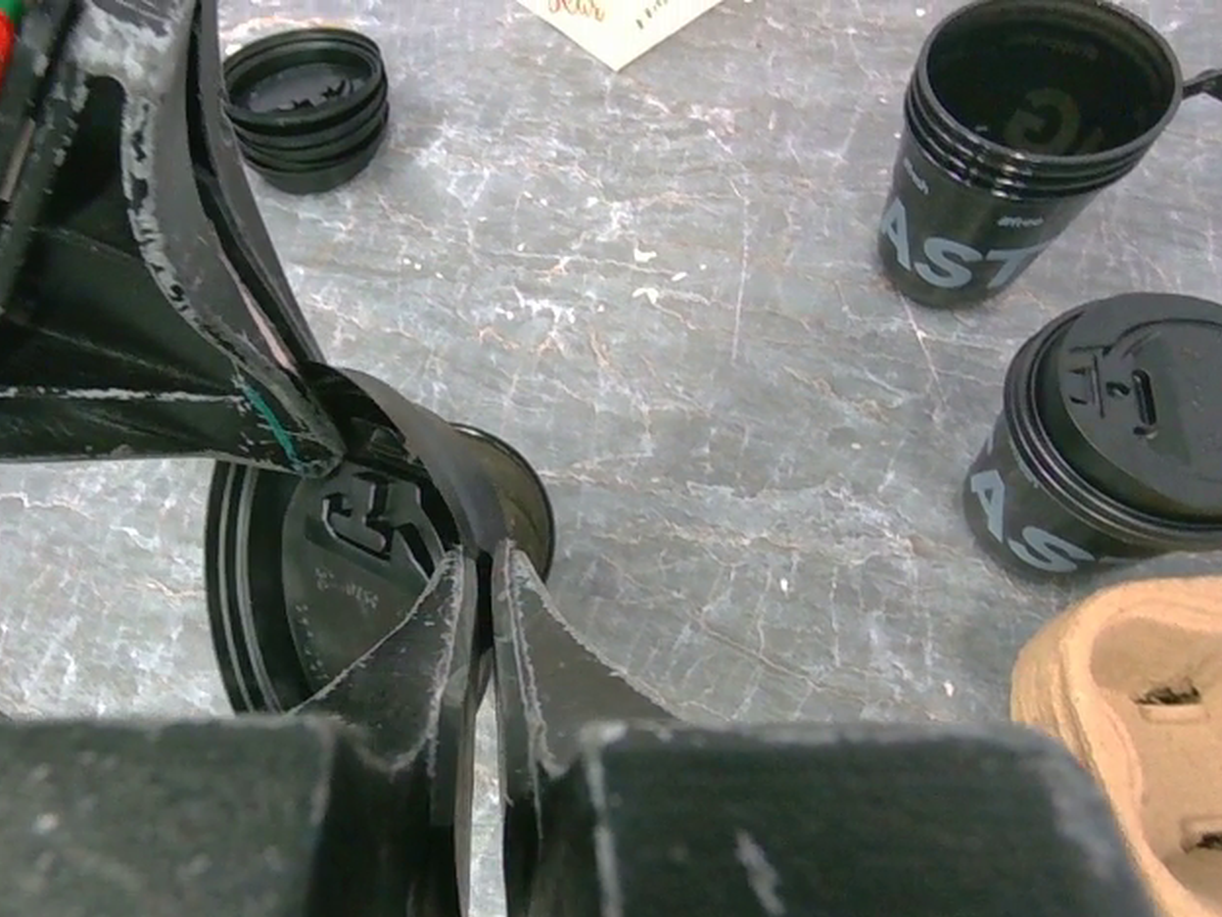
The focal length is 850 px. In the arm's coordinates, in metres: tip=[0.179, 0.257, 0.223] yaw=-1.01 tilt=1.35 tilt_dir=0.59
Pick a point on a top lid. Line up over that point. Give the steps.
Top lid: pixel (1181, 406)
Going straight down, the gripper lands at: (565, 747)
Offset right in the image: about 0.202 m
Offset up in the image: about 0.083 m
Image right, in the arm's axes = (cos(yaw), sin(yaw)) = (cos(-1.01), sin(-1.01)) = (0.532, -0.847)
Image up, in the arm's axes = (-sin(yaw), cos(yaw)) = (0.847, 0.532)
Move = offset right * image right + offset up * image up = 0.202 * (0.532, -0.847) + 0.083 * (0.847, 0.532) = (0.178, -0.127) m
Goal = tip + move = (0.179, 0.257) + (0.178, -0.127) = (0.357, 0.130) m
Length of the move = sqrt(0.178^2 + (-0.127)^2) = 0.219 m
Lined up before the move (within 0.02 m)? 0.219 >= 0.02, so no
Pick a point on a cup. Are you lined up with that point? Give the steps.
Cup: pixel (1044, 87)
Going straight down, the gripper lands at: (565, 747)
Offset right in the image: about 0.213 m
Offset up in the image: about 0.247 m
Image right, in the arm's axes = (cos(yaw), sin(yaw)) = (cos(-1.01), sin(-1.01)) = (0.532, -0.847)
Image up, in the arm's axes = (-sin(yaw), cos(yaw)) = (0.847, 0.532)
Move = offset right * image right + offset up * image up = 0.213 * (0.532, -0.847) + 0.247 * (0.847, 0.532) = (0.323, -0.049) m
Goal = tip + move = (0.179, 0.257) + (0.323, -0.049) = (0.502, 0.208) m
Length of the move = sqrt(0.323^2 + (-0.049)^2) = 0.327 m
Lined up (within 0.02 m)? 0.327 >= 0.02, so no
